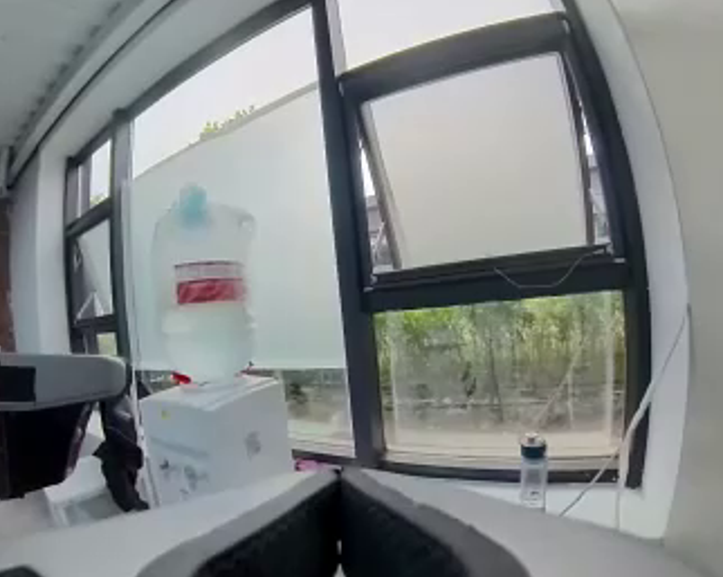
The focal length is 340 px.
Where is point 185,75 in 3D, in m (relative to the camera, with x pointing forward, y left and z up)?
(1.714, 1.036, 1.298)

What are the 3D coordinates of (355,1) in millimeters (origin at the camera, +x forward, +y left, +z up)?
(1301, 10, 1313)

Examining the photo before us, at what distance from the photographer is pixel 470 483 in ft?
3.344

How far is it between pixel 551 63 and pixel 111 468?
2.202 metres

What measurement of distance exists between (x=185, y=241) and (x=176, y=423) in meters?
0.436

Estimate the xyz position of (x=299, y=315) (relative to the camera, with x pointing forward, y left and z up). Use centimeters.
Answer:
(140.1, 25.9, -11.3)

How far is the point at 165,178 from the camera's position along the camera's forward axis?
5.926 feet

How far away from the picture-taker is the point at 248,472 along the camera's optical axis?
72.2cm

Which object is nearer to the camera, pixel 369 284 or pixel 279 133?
pixel 369 284

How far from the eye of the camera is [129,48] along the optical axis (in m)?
1.485

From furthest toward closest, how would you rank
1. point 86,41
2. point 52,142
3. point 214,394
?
1. point 52,142
2. point 86,41
3. point 214,394

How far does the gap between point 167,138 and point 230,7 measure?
2.805 ft

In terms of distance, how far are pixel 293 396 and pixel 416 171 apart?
1.101m

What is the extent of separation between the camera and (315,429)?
1438 millimetres

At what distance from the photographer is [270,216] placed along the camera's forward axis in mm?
1456

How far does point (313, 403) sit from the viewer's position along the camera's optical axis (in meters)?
1.442

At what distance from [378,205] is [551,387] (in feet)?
3.083

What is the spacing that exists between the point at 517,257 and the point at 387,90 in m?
0.795

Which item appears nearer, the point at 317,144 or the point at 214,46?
the point at 317,144

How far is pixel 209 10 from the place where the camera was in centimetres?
136.2

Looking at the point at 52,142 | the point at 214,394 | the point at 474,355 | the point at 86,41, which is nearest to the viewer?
the point at 214,394

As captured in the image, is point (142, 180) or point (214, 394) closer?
point (214, 394)

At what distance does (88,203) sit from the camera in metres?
2.252
